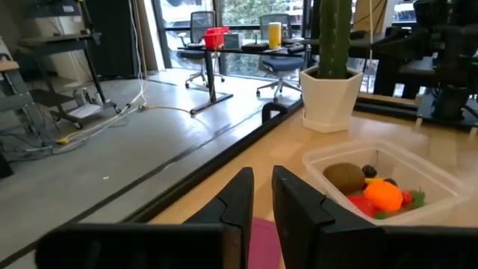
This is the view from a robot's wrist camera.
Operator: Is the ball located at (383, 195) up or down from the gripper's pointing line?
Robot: down
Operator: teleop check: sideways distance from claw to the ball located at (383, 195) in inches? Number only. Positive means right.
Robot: +7.4
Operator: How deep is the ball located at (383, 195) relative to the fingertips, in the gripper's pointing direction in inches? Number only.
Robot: 7.5
